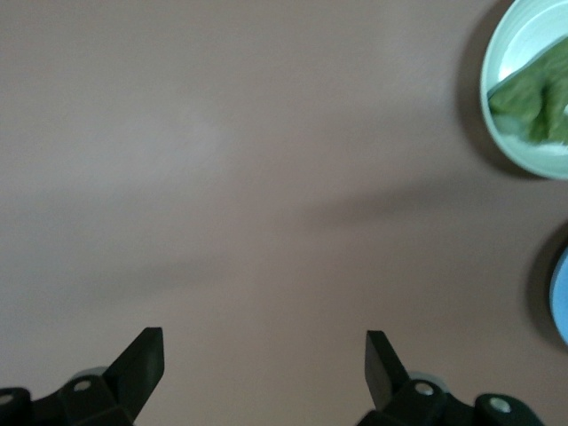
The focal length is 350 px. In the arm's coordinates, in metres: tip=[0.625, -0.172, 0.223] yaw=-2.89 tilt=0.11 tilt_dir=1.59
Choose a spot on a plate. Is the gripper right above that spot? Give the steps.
Plate: at (533, 24)
Spot straight below the gripper: (282, 233)
Offset right in the image ≈ 0.245 m
Offset up in the image ≈ 0.206 m
Image right, in the arm's axes = (cos(yaw), sin(yaw)) = (cos(-2.89), sin(-2.89)) = (-0.969, -0.249)
Image up, in the arm's axes = (-sin(yaw), cos(yaw)) = (0.249, -0.969)
Move = offset right · image right + offset up · image up = 0.245 · (-0.969, -0.249) + 0.206 · (0.249, -0.969) = (-0.186, -0.261) m
Target = tip + move = (0.625, -0.172) + (-0.186, -0.261) = (0.439, -0.433) m
Distance to move = √((-0.186)² + (-0.261)²) = 0.320 m
Lined up (within 0.02 m)? 0.320 ≥ 0.02, so no
